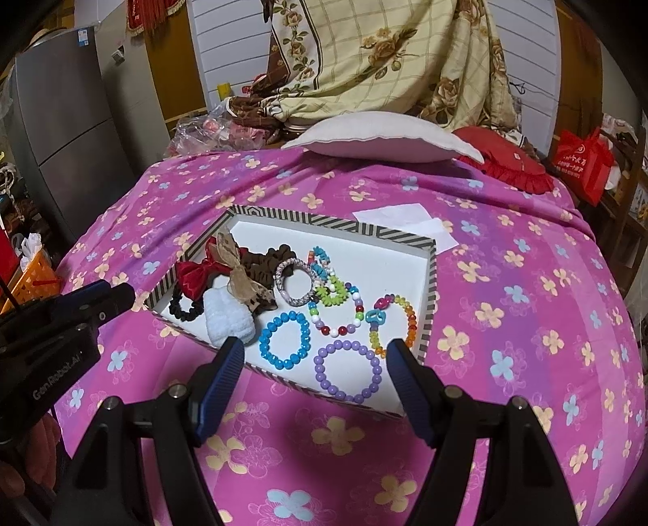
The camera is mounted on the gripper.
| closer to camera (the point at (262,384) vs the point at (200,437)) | The point at (200,437) |
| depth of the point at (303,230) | 14.9 inches |
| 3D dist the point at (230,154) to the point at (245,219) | 17.7 inches |
